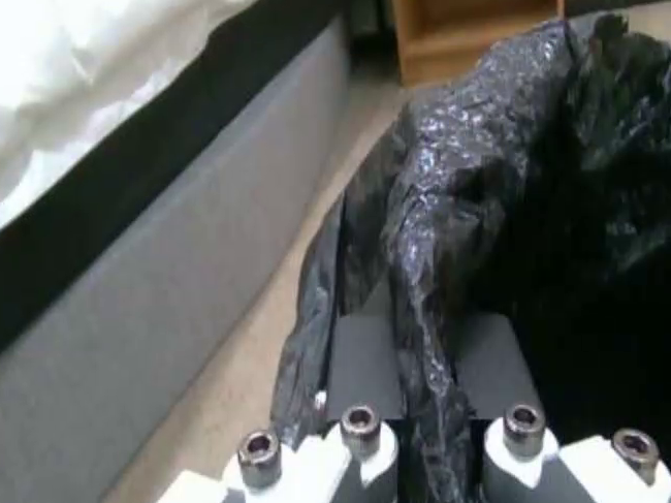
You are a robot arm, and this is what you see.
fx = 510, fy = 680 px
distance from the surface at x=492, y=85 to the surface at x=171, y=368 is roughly 580 mm
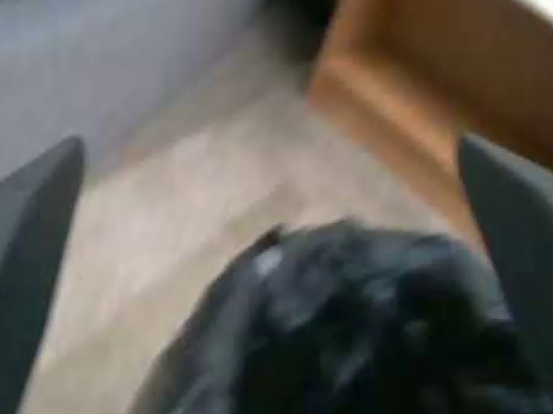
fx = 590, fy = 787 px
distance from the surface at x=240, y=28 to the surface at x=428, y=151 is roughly 344 mm
